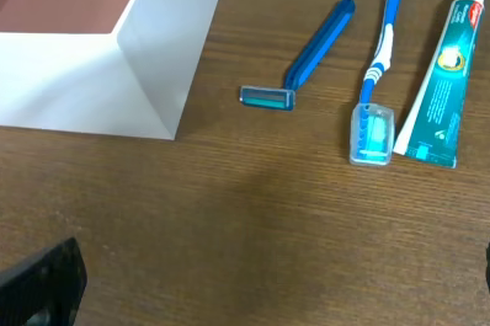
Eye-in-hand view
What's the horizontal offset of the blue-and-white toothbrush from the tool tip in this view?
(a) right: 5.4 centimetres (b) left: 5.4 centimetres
a
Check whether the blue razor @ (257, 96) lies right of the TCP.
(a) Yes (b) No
b
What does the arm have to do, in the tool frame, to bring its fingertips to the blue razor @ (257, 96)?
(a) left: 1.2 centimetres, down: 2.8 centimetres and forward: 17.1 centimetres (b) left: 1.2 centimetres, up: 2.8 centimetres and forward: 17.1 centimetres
a
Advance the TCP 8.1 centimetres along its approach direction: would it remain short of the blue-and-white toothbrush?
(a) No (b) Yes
b
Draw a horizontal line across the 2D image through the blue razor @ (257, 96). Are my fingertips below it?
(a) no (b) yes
b
